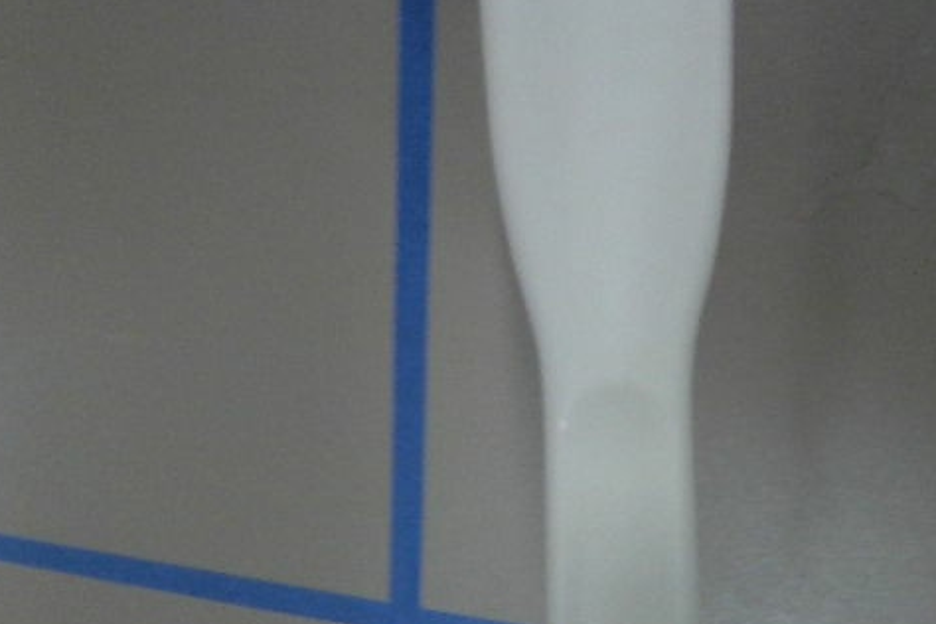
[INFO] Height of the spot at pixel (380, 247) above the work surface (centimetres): 0.0
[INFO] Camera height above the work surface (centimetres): 24.2
